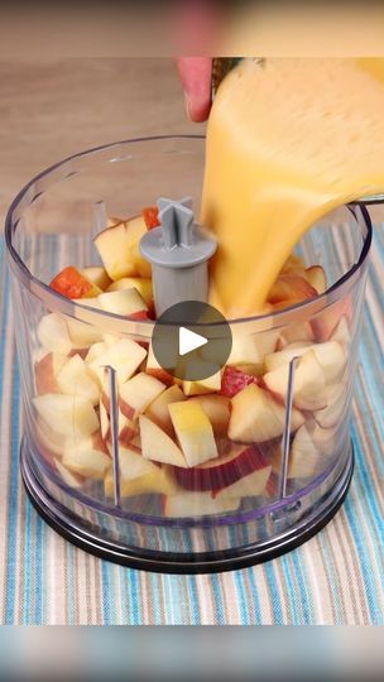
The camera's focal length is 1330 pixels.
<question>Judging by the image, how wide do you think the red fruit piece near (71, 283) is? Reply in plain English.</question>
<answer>That'd be about 2 cm.</answer>
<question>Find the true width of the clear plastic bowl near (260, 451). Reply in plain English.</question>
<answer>About 18 cm, judging by the image.</answer>
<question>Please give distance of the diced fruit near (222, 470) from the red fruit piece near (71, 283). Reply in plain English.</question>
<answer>That's roughly 12 cm.</answer>
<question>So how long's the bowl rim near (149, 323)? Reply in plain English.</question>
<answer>It's 15 cm long.</answer>
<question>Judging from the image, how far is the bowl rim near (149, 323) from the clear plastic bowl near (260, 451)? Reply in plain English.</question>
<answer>Looks like 9 cm.</answer>
